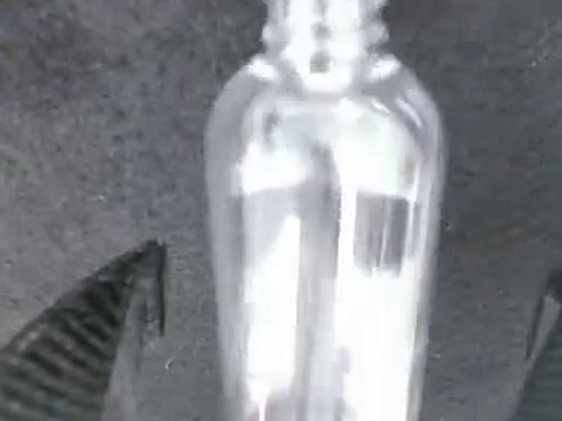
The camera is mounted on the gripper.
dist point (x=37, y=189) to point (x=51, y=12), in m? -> 0.045 m.
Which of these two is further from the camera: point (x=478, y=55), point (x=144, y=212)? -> Point (x=144, y=212).
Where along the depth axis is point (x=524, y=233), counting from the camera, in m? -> 0.155 m.
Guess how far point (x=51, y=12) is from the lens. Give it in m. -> 0.126 m.
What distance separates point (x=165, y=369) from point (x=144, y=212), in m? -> 0.056 m.
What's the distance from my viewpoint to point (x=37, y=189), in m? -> 0.153 m.
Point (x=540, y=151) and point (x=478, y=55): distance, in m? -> 0.027 m.
